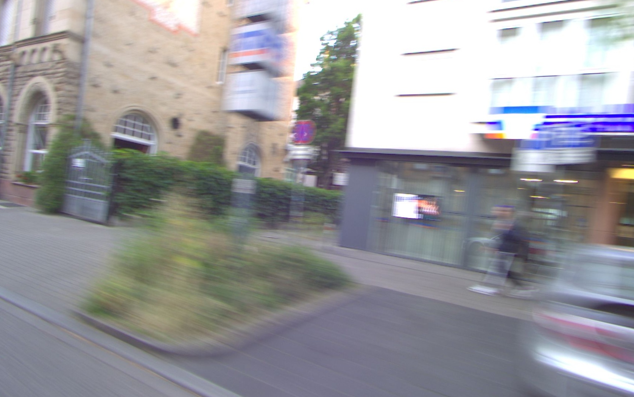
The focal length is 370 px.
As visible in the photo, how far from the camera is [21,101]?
1332cm

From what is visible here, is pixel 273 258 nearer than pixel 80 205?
Yes

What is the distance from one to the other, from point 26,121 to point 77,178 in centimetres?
353

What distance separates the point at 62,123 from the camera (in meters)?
11.9

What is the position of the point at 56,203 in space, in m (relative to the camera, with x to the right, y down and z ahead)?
(-7.84, 0.17, 11.50)

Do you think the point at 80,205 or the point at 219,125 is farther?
the point at 219,125

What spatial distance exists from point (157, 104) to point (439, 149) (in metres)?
10.7

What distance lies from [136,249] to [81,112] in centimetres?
952

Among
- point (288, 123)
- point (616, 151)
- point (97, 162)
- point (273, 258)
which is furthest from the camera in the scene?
point (288, 123)

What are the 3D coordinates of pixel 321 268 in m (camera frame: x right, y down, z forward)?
(0.09, 1.16, 6.46)

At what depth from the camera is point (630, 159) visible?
7.30 m

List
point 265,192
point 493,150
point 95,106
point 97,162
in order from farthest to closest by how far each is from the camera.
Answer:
point 265,192, point 95,106, point 97,162, point 493,150

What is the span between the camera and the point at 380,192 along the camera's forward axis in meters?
13.9

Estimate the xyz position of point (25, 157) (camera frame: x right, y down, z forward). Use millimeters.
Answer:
(-10201, -1361, 13459)

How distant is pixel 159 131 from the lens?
15.0 metres

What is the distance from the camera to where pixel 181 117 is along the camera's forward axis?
51.3 ft

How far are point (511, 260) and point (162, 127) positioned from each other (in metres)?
13.2

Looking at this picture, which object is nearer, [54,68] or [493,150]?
[493,150]

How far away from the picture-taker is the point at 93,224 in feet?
35.1

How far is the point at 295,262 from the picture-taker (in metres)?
6.55

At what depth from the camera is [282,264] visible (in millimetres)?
6392

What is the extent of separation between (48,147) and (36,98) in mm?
2599

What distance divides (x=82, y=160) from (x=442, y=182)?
11.2 m
